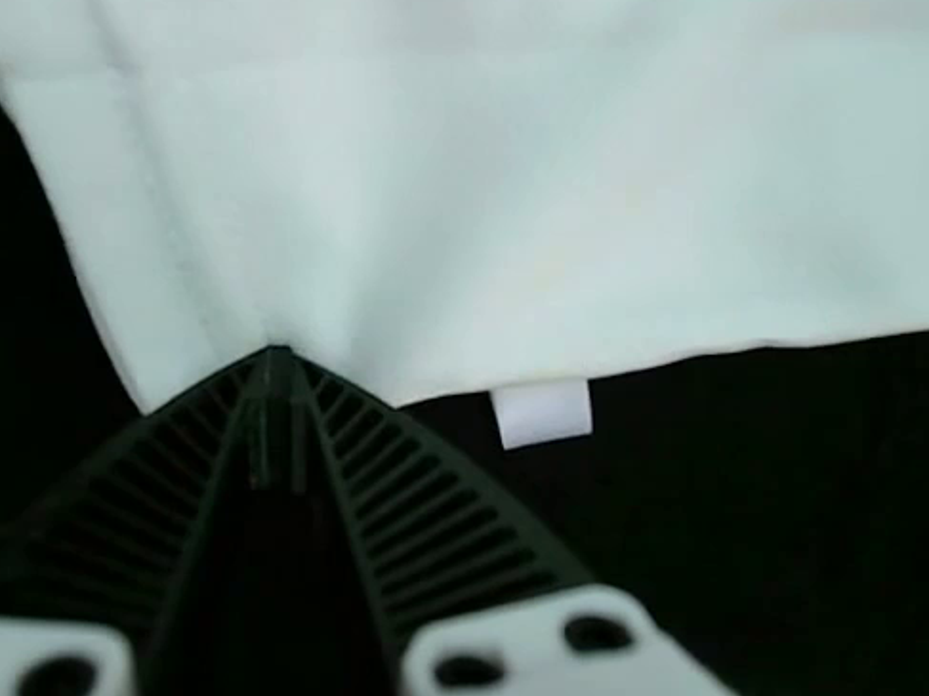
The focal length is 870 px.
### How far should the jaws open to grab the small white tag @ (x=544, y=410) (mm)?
11 millimeters

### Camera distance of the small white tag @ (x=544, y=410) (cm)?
16.1 centimeters

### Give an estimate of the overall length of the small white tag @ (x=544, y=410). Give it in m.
0.017 meters

